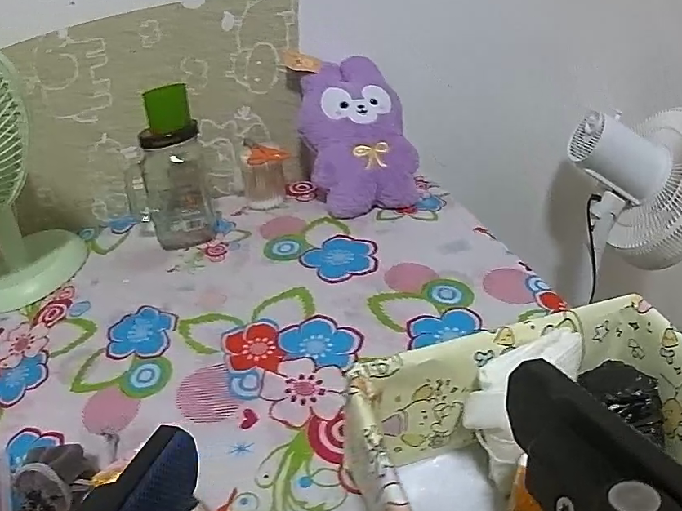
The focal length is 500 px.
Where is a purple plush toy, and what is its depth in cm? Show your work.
Pixel: (349, 120)
Endpoints: (313, 148), (402, 125)
Apparent size = sqrt((402 - 313)**2 + (148 - 125)**2) = 92 px
Real size ~ 11.7 cm
Depth = focal length * real size / apparent size = 500 * 11.7 / 92 = 63.6 cm
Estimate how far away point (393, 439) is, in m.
0.284
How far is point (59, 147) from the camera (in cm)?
55.6
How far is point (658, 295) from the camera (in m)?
1.249
